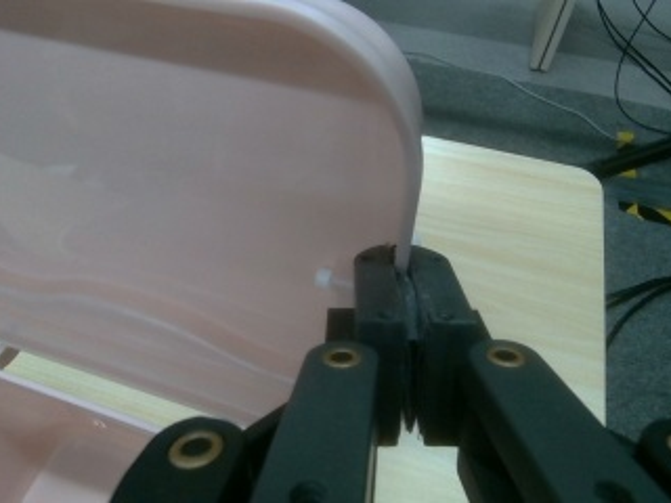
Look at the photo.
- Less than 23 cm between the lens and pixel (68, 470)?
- No.
